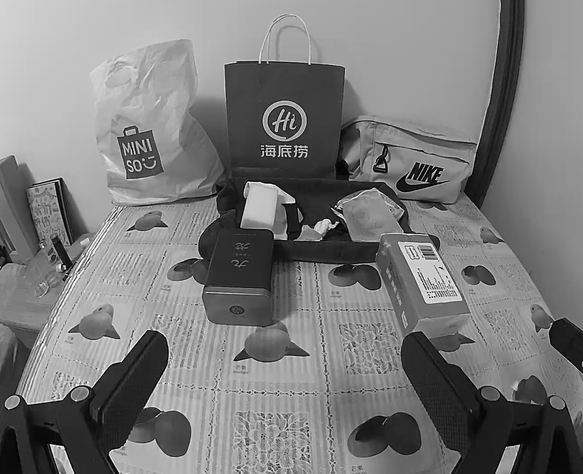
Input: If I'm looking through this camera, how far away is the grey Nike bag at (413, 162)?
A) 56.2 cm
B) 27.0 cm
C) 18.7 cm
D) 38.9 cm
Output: A)
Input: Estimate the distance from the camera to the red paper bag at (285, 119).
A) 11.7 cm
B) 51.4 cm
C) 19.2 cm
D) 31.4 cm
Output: B)
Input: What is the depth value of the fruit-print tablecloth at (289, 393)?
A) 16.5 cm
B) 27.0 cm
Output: B)
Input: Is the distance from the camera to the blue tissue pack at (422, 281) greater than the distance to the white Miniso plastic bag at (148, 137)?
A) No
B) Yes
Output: A)
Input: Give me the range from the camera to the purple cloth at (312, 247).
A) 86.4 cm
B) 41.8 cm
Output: B)
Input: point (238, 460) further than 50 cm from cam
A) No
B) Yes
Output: A)
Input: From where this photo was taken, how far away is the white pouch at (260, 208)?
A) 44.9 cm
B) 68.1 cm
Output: A)
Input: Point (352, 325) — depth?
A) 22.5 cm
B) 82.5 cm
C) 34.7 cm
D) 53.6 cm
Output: C)
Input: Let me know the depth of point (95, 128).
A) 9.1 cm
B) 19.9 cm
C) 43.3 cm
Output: C)
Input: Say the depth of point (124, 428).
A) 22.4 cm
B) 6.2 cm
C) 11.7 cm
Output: B)
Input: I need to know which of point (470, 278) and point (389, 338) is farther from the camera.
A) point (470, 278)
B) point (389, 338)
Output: A)
